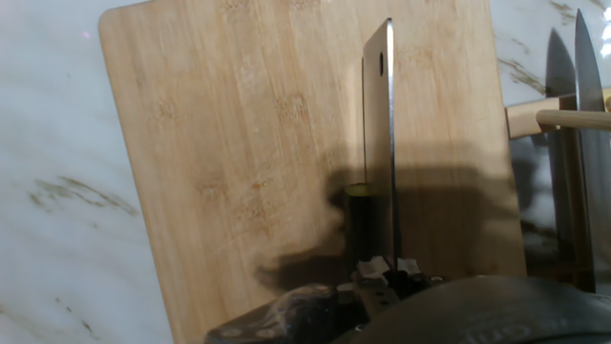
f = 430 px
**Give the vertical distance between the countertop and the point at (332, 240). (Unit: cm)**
1.7

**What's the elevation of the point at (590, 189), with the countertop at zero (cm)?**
3.5

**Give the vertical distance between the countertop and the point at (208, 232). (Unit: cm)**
1.8

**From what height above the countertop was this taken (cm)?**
28.9

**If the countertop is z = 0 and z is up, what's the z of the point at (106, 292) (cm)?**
0.0

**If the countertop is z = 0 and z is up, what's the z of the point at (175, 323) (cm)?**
1.8

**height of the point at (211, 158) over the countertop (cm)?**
1.8

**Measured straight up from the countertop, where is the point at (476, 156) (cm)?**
1.9

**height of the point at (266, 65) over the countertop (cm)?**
1.8

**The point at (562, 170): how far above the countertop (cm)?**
0.0

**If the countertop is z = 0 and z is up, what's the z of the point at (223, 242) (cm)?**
1.8

